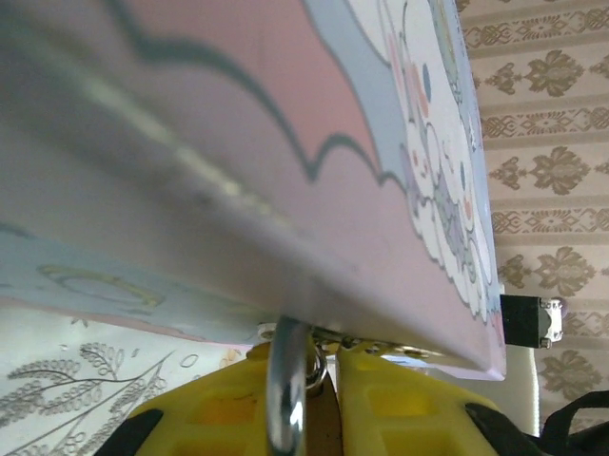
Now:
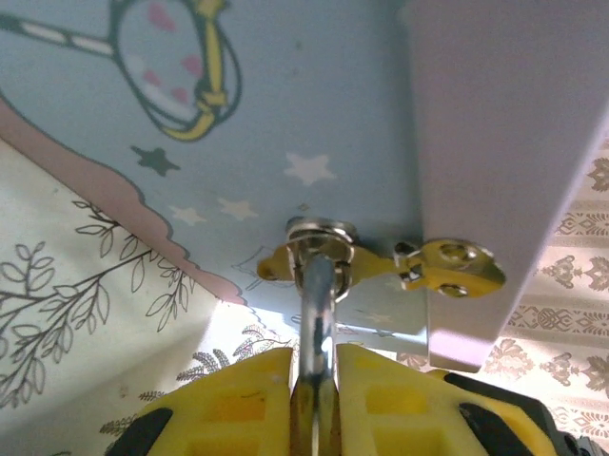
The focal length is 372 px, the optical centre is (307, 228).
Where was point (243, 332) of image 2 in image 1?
[11, 376]
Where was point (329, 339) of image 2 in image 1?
moved
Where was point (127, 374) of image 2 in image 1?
out of view
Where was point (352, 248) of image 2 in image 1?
moved
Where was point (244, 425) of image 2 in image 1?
on the gripper
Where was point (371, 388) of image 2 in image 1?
on the gripper
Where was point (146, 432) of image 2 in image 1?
on the gripper
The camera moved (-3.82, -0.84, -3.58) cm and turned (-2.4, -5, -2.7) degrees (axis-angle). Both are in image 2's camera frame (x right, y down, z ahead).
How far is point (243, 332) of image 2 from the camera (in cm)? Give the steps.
In image 1: (11, 376)
Lens distortion: small
With the camera's turn undone = (11, 376) rotated by (2.4, 5, 2.7) degrees = (59, 338)
Parallax in x = 59 - 243 = -184 px
Pixels from centre = 59 - 307 = -248 px
Depth = (focal length · move right - pixels from centre · move ahead) / parallax = (372 · (-3.82) - (-248) · (-3.58)) / (-184) = (-1421.04 - 887.84) / (-184) = -2308.88 / (-184) = 12.5 cm
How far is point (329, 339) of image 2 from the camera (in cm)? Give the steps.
In image 1: it moved, so can't triangulate
Depth by eye ≈ 6.6 cm
